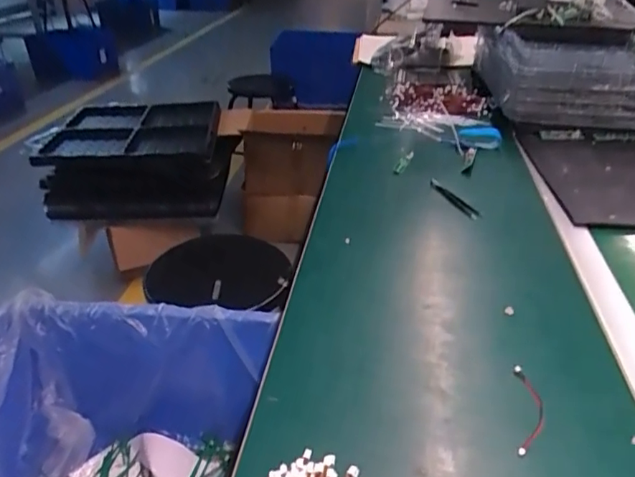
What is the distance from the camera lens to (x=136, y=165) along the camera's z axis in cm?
146.2

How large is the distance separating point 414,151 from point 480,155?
11.4 cm

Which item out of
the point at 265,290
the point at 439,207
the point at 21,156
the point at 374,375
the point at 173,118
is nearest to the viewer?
the point at 374,375

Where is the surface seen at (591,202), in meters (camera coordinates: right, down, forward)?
(0.426, -0.056, 0.820)

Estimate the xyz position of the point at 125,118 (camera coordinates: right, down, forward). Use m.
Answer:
(-0.585, -0.367, 1.622)

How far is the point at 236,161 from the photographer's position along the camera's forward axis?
6.260 ft

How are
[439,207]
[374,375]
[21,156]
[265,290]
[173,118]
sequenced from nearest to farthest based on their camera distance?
[374,375], [439,207], [265,290], [21,156], [173,118]

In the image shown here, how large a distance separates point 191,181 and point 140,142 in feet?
0.573

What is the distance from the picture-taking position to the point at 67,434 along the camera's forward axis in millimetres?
814

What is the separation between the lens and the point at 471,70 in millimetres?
1143

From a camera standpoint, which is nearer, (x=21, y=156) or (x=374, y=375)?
(x=374, y=375)

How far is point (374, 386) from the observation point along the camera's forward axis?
1.609ft

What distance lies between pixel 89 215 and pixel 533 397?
1337 mm

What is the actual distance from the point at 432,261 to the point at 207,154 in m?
1.029

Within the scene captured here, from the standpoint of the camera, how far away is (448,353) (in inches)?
20.95

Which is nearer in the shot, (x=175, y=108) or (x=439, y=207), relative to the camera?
(x=439, y=207)

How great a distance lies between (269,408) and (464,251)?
35.2 centimetres

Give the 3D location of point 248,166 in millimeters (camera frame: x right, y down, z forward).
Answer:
(-216, -226, 1663)

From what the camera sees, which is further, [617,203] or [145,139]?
[145,139]

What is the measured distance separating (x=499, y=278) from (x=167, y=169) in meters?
1.055

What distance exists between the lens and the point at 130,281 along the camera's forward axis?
1.549 meters

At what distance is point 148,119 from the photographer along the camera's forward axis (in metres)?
1.694

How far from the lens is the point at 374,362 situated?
520mm
